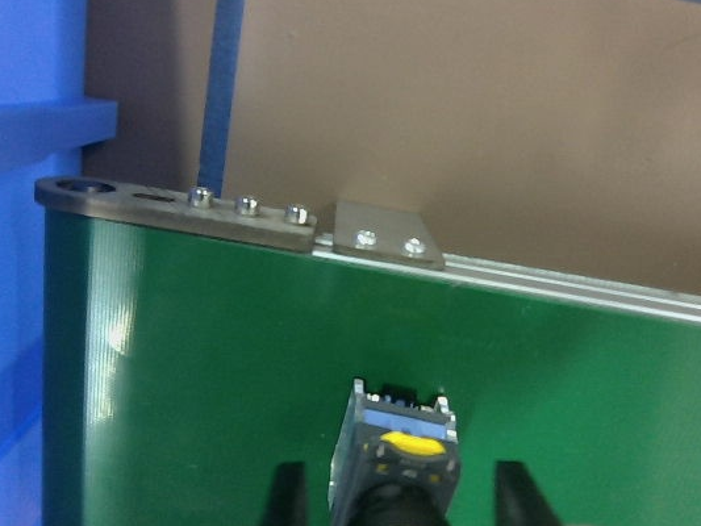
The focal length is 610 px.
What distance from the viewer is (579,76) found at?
0.732 ft

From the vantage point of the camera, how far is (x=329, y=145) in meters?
0.231

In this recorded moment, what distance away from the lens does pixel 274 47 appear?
0.221 meters

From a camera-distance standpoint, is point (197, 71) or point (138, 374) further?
point (197, 71)

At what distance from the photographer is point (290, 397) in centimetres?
18.6

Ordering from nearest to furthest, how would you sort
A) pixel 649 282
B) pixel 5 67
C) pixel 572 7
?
1. pixel 5 67
2. pixel 572 7
3. pixel 649 282

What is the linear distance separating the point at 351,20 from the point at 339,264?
0.322 feet

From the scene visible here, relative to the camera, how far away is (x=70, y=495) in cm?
19.6

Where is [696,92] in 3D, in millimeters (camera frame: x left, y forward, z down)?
(-127, 224, -63)

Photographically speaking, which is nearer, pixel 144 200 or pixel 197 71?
pixel 144 200

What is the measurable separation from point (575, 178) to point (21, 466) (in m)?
0.223

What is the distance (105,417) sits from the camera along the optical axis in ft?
0.615

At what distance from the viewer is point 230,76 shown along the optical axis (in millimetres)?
224

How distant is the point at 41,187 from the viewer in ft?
0.556

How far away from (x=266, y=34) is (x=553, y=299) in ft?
0.444

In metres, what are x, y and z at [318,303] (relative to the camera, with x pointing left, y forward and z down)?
(0.009, 0.176, 0.012)

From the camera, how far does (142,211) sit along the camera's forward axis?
168mm

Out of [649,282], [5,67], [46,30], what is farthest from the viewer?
[649,282]

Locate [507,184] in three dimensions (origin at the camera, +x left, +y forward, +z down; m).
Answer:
(-0.060, 0.235, -0.030)

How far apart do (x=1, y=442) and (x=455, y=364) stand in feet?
0.467

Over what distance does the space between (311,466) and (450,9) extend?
0.536 ft

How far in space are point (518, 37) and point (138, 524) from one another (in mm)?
213

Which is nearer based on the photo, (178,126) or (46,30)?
(46,30)
